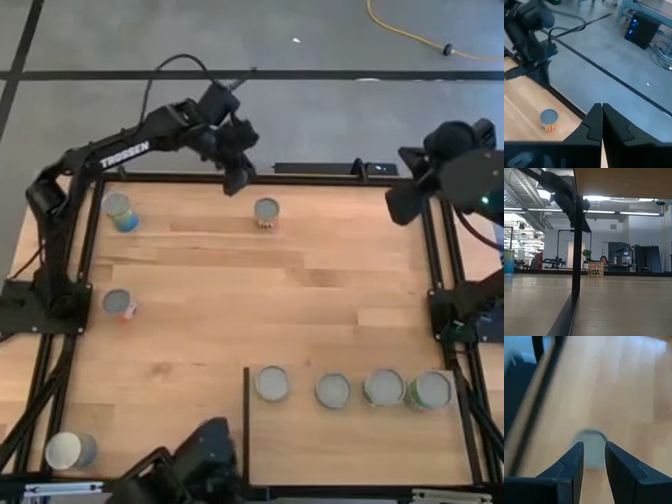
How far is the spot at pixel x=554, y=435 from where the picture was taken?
0.298 meters

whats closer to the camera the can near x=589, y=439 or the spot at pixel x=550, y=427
The can near x=589, y=439

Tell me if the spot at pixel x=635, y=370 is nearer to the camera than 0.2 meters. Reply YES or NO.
NO

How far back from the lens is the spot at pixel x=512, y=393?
0.701 meters

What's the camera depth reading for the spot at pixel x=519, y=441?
0.272 meters

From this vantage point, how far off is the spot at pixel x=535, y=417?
0.298 meters

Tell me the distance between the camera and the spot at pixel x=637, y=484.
0.059 meters

